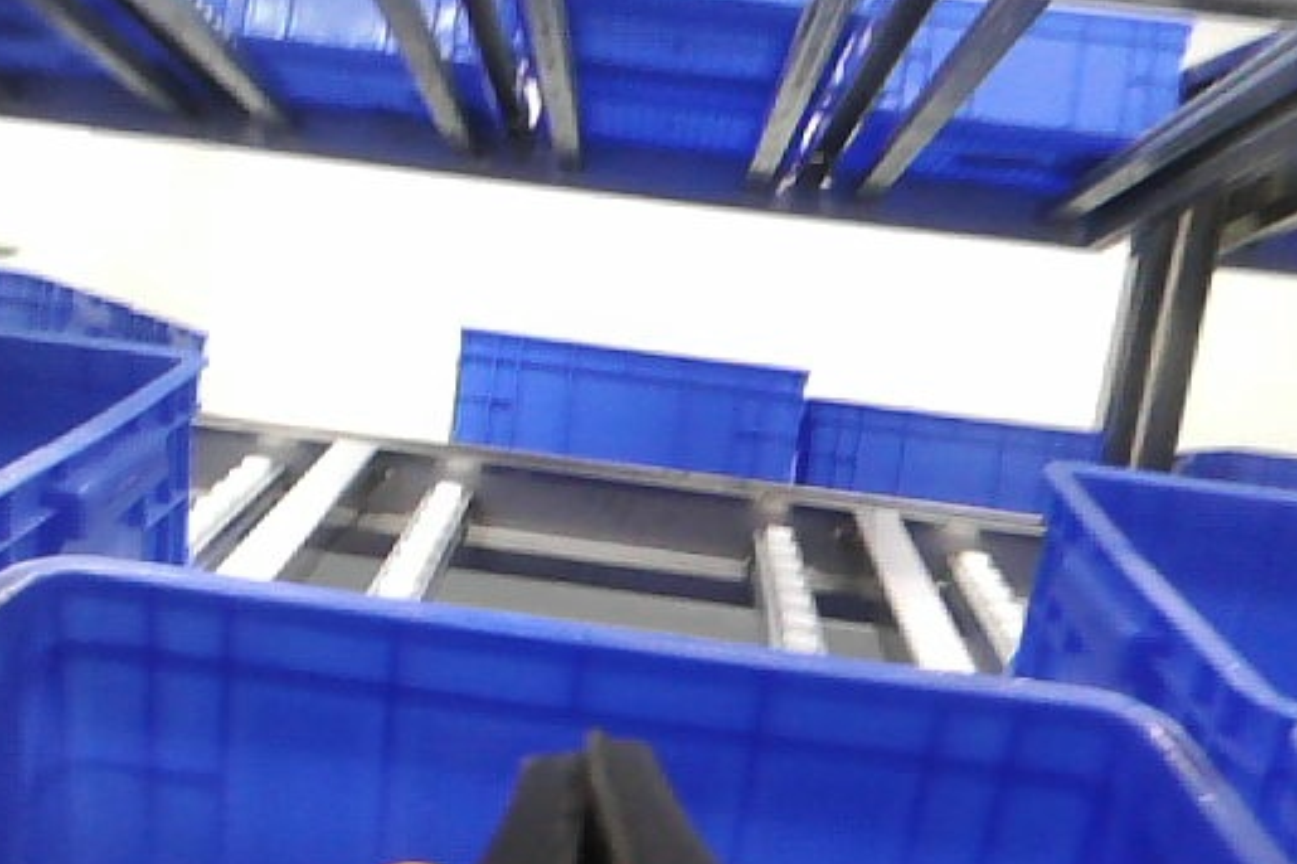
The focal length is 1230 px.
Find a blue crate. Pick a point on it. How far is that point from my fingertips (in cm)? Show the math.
Where the fingertips would meet: pixel (589, 840), depth ≈ 11.7 cm
Blue crate: pixel (535, 394), depth ≈ 121.8 cm
Forward = object depth - fingertip depth = 121.8 - 11.7 = 110.1 cm
Right of the fingertips ≈ -4.7 cm
Down from the fingertips ≈ -14.2 cm
Total distance = sqrt(forward^2 + right^2 + down^2) = sqrt(110.1^2 + (-4.7)^2 + (-14.2)^2) = 111.1 cm
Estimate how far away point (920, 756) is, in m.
0.443
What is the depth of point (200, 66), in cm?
133.9
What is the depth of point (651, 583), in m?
0.997
